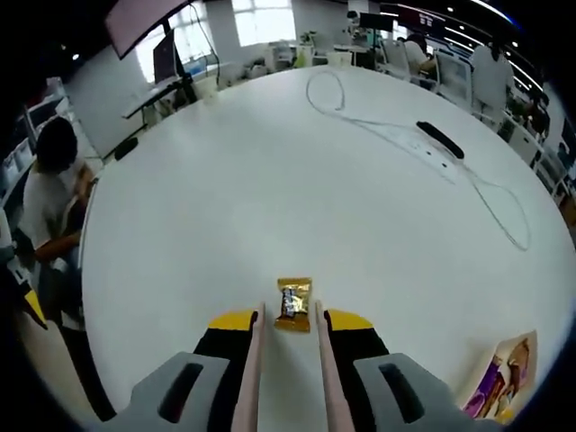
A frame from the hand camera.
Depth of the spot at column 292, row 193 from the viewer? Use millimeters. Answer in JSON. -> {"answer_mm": 210}
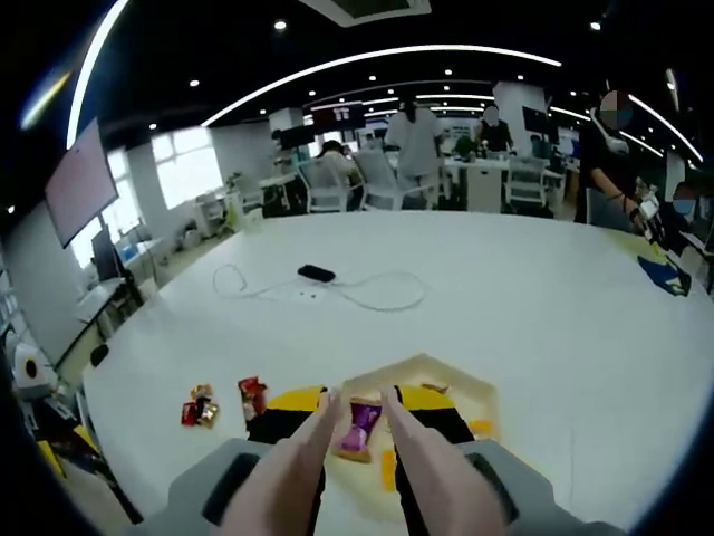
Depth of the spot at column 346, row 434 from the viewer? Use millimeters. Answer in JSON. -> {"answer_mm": 227}
